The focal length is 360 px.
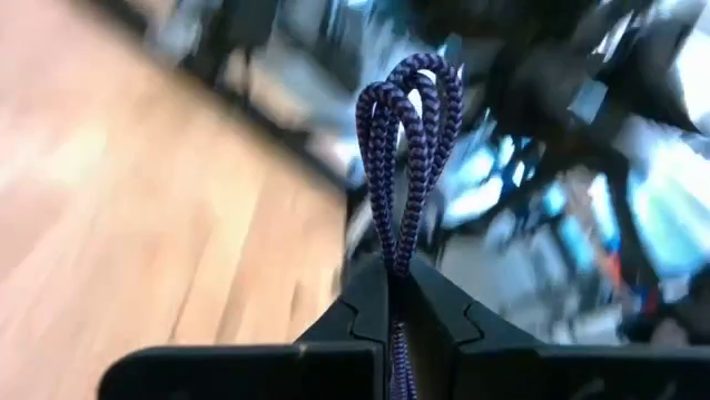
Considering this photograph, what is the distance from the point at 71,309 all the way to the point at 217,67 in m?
0.42

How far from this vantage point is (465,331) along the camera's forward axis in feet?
0.20

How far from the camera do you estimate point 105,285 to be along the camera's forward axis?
1.147ft

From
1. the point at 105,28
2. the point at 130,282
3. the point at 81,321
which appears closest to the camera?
the point at 81,321

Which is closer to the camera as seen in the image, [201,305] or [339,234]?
[201,305]

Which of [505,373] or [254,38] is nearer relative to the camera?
[505,373]

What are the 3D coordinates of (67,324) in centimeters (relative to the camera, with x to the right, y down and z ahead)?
(-25.1, 10.9, 31.2)

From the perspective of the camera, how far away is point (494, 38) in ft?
0.80

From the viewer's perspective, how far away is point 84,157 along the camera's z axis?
0.40 m

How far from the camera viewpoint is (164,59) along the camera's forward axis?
1.895 ft

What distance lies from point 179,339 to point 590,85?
0.43 m

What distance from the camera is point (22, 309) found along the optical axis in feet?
0.97

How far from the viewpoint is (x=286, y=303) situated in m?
0.51

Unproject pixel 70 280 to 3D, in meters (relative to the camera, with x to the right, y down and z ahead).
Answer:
(-0.263, 0.074, 0.331)

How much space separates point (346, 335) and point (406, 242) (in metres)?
0.04

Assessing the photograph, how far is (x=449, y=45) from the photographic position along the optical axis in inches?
10.22

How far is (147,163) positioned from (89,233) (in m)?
0.12
